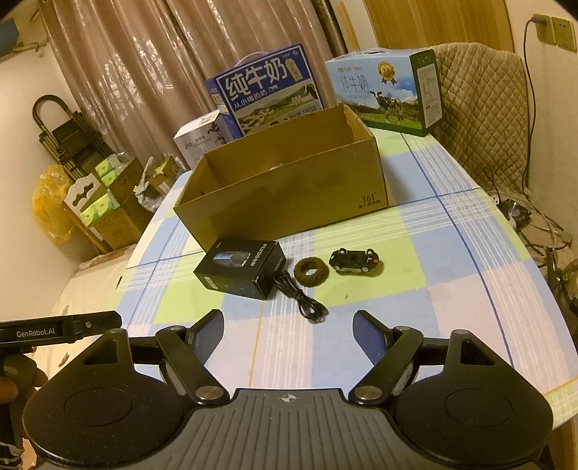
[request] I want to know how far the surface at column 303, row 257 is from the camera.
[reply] 16.4 in or so.
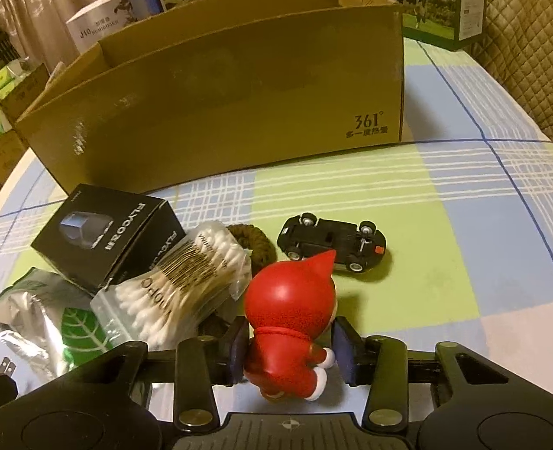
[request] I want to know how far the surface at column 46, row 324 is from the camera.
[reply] 6.6 in or so.
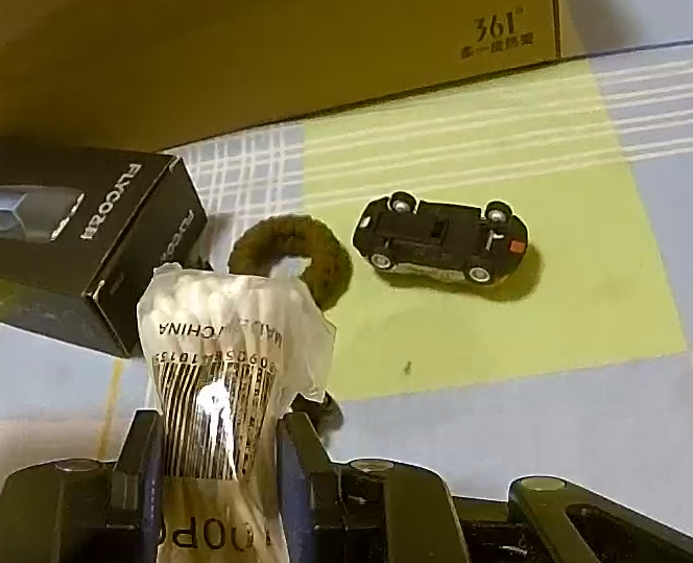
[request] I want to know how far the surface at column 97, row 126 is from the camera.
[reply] 14.6 in or so.
